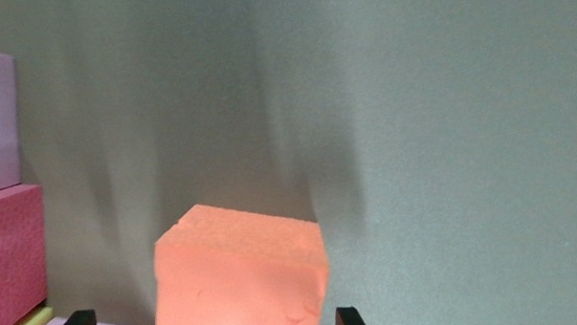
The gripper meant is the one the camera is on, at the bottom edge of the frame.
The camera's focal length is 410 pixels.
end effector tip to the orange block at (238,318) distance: 1 inch
